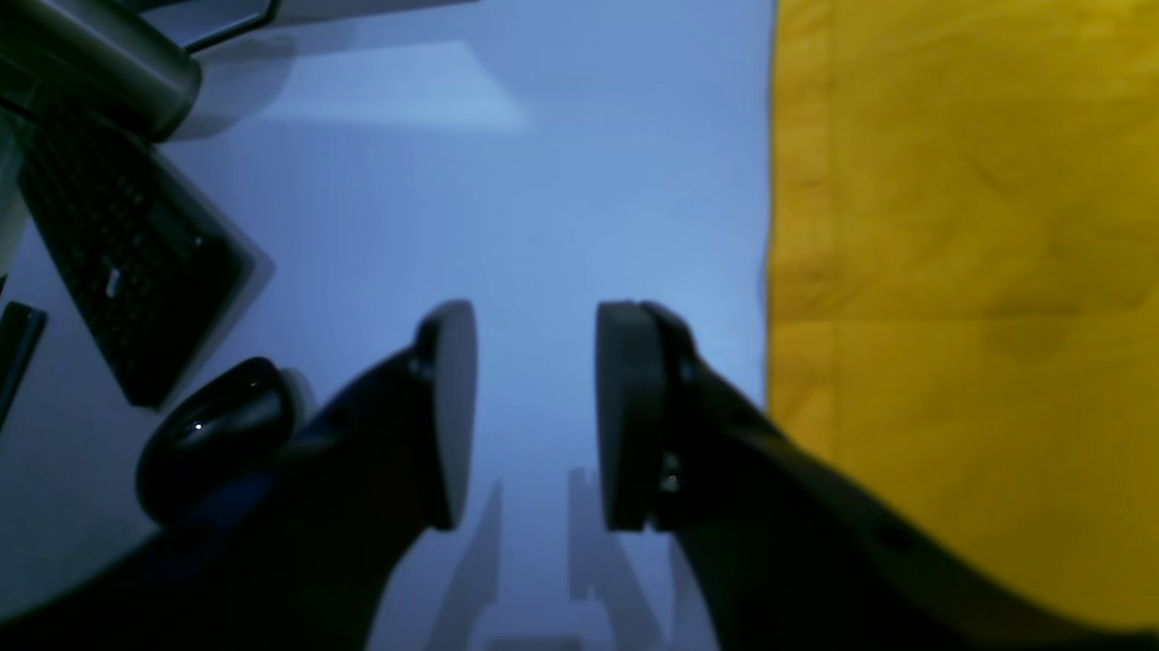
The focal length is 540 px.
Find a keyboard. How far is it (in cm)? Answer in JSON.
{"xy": [141, 248], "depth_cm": 37.7}
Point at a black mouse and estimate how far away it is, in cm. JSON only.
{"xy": [229, 425], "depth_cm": 29.6}
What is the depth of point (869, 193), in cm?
19.6
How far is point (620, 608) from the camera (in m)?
0.20
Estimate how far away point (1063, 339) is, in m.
0.16
